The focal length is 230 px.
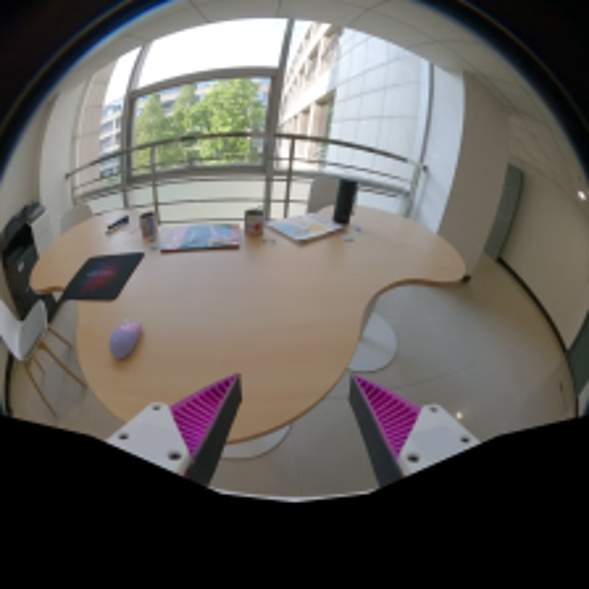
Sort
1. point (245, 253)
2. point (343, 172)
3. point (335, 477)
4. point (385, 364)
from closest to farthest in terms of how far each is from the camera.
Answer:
point (245, 253)
point (335, 477)
point (385, 364)
point (343, 172)

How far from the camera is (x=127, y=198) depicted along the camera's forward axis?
1745 millimetres

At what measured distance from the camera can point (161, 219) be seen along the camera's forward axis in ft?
6.458

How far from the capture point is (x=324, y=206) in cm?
166.3

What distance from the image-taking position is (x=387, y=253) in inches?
32.45

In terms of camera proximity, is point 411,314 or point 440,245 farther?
point 411,314

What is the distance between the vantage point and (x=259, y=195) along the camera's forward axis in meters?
2.026

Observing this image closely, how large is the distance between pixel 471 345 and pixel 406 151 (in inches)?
84.27

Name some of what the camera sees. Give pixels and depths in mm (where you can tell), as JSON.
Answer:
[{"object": "cup", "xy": [256, 222], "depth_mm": 768}, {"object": "small purple mouse", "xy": [127, 337], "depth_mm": 361}, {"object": "curved wooden table", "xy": [264, 290], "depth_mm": 570}, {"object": "chair", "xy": [27, 329]}, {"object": "dark speaker", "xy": [345, 201], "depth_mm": 934}, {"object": "laptop", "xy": [306, 227], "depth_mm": 889}]

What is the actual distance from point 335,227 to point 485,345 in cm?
177.2

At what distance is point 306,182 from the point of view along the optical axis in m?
1.940

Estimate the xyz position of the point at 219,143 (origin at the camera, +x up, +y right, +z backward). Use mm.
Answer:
(1340, -671, -1645)

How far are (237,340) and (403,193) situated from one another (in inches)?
95.84

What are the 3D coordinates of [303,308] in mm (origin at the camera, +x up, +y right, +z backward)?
(-35, 20, -532)

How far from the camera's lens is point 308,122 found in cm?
169.7

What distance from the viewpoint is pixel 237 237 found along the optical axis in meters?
0.772

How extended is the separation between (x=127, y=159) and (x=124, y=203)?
1.619 ft

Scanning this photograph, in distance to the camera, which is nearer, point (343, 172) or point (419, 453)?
point (419, 453)
